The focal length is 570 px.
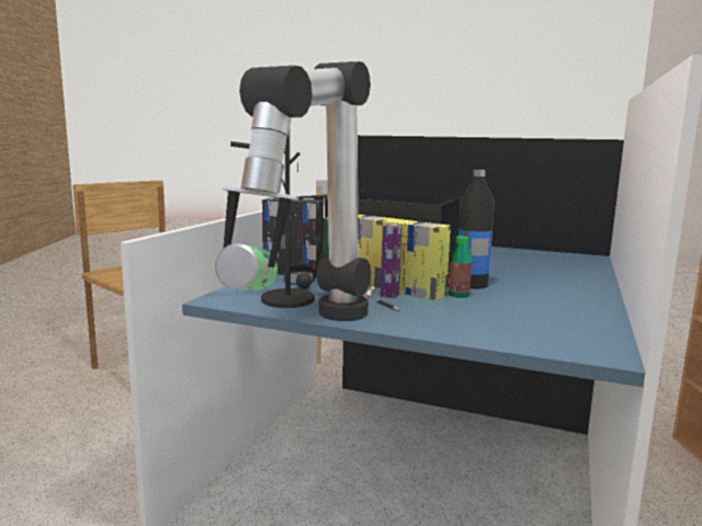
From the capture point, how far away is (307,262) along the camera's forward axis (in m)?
1.59

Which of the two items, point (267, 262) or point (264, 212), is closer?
point (267, 262)

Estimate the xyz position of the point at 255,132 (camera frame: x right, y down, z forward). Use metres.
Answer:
(-0.161, -0.219, 0.946)

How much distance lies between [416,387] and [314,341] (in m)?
0.48

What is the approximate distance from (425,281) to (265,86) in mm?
670

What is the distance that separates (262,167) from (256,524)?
1.12m

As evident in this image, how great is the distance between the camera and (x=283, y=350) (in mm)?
2193

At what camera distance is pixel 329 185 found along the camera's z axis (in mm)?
1191

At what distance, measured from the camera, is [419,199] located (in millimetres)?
1776

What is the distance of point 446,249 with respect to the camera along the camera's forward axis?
1408 millimetres

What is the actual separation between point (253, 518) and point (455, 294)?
2.853ft

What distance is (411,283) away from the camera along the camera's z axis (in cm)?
143.4

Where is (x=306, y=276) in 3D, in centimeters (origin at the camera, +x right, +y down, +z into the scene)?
(-11.5, 3.5, 146.5)

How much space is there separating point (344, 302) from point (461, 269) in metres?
0.34

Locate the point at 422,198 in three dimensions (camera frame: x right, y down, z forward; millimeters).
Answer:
(223, -200, 1771)

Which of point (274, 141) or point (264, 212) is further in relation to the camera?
point (264, 212)

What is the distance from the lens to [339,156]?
116.0 cm

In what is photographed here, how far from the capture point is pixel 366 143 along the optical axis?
2.21 metres

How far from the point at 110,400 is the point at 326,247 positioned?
4.780ft

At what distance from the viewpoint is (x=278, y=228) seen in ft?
3.11
